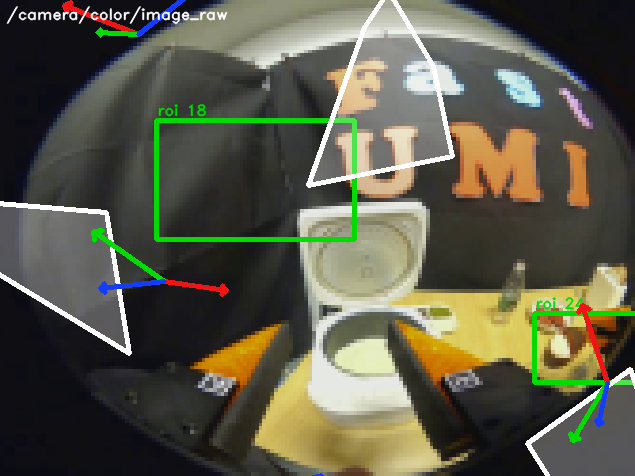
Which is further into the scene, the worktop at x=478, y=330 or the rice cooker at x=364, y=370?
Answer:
The worktop.
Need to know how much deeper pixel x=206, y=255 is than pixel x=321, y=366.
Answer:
11.9 inches.
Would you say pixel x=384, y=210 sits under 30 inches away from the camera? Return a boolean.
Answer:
True
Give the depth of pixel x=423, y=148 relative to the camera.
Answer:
24.4 inches.
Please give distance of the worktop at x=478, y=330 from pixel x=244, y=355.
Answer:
25.1 inches.
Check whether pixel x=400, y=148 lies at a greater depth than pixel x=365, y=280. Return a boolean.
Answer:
True
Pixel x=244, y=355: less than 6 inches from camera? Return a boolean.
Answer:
True
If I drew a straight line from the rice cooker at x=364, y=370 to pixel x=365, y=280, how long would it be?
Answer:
9.1 inches.
